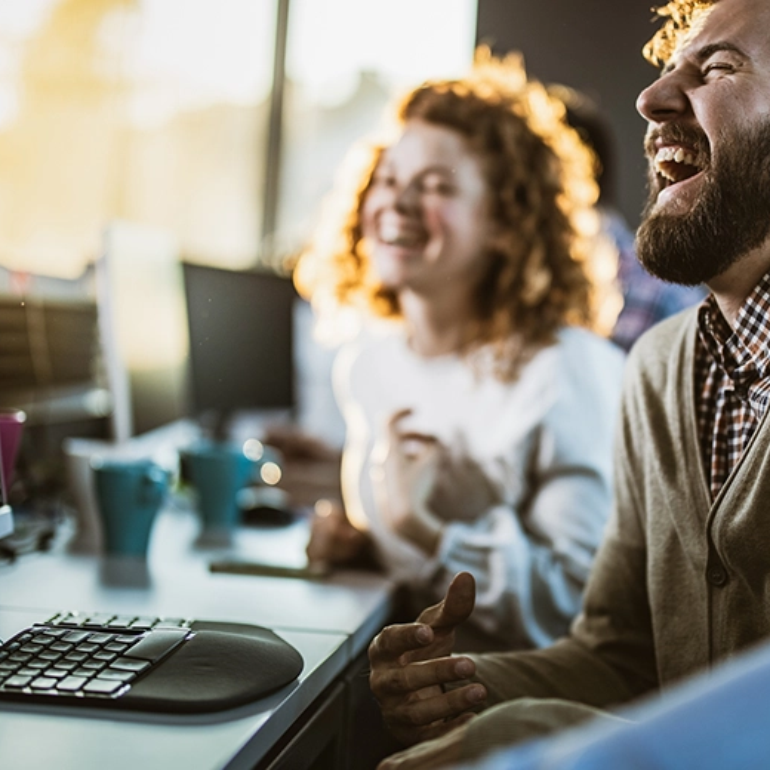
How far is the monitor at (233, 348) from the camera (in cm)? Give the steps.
Endpoints: (227, 269), (227, 414)
Actual size ≈ 31.9 cm
Size in pixels = 414 - 269 = 145 px
Focal length ≈ 1080 px
Distance = focal length × actual size / size in pixels = 1080 × 31.9 / 145 = 237.6 cm
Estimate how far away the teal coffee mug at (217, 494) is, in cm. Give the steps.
Endpoints: (216, 442), (216, 547)
Actual size ≈ 18.9 cm
Size in pixels = 547 - 442 = 105 px
Distance = focal length × actual size / size in pixels = 1080 × 18.9 / 105 = 194.4 cm
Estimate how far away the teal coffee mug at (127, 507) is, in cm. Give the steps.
Endpoints: (136, 458), (135, 557)
Actual size ≈ 15.4 cm
Size in pixels = √((136 - 135)² + (557 - 458)²) = 99 px
Distance = focal length × actual size / size in pixels = 1080 × 15.4 / 99 = 168.0 cm
